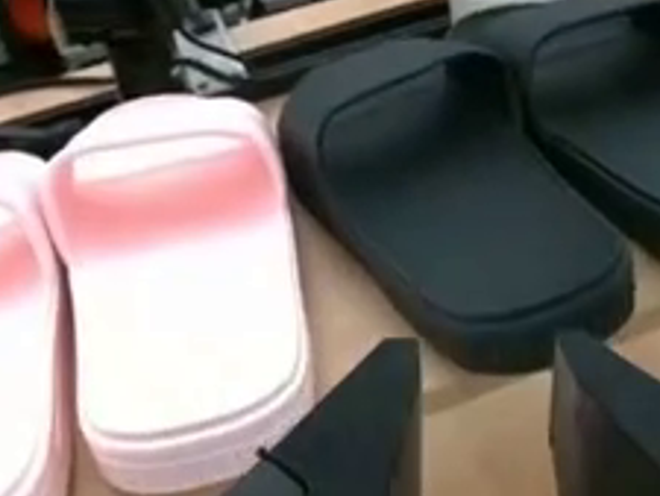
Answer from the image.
[request] Range to the spot at <462, 224>? Give it in centimetres.
[reply] 36.0 cm.
[request] Please estimate how far the spot at <397, 183> lies from the spot at <462, 224>. Give it in centimetres.
[reply] 3.8 cm.
[request] What distance is the spot at <303, 180> from the camera at? Give it in centimetres.
[reply] 42.0 cm.
[request] From the camera's viewpoint, is the spot at <506, 107> closer in than the spot at <133, 429>? Answer yes or no.
[reply] No.
[request] how far the spot at <573, 453> from the spot at <133, 429>
Give it in centimetres.
[reply] 22.5 cm.
[request] Depth of the spot at <573, 453> from the viewer? Give it in centimetres.
[reply] 9.3 cm.
